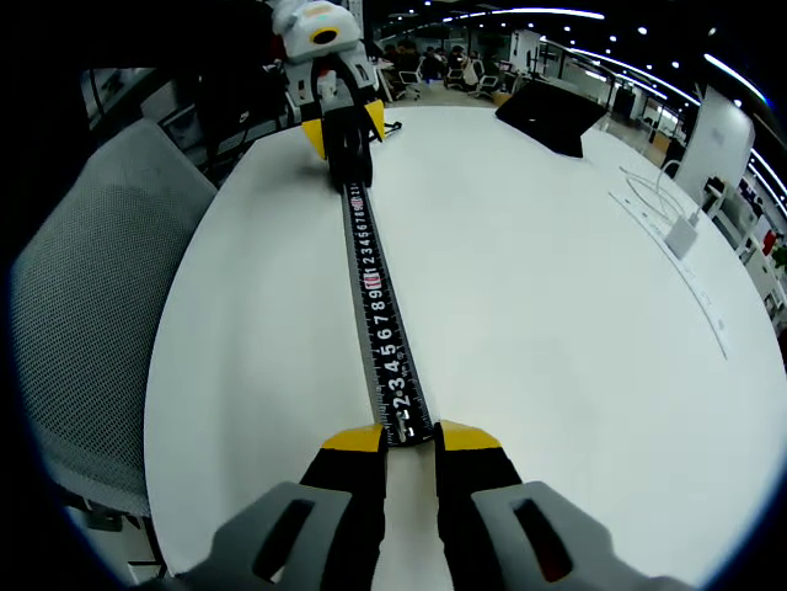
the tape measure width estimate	0.03 m
